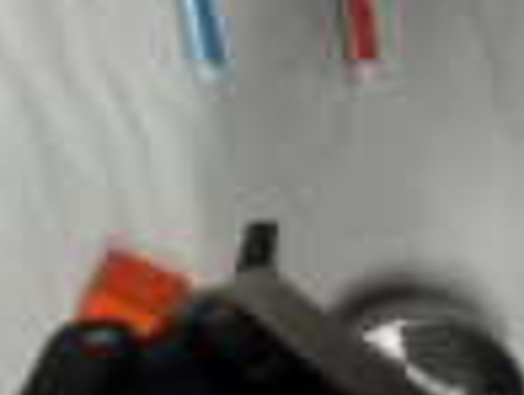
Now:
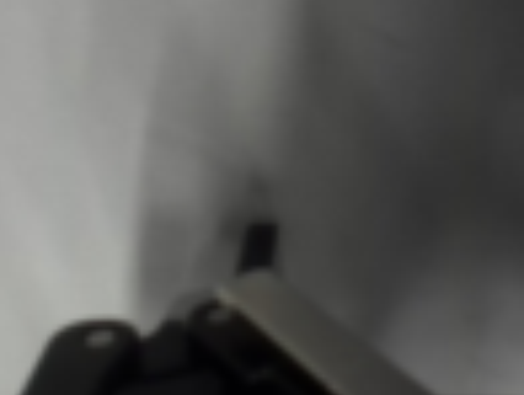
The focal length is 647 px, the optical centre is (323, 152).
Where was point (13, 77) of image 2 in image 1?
out of view
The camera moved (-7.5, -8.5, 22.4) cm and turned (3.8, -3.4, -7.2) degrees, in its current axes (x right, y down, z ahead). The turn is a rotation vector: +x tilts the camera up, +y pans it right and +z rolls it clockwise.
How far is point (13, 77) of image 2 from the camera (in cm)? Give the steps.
Same point in image 1: out of view, so can't triangulate
Depth ~ 14.3 cm
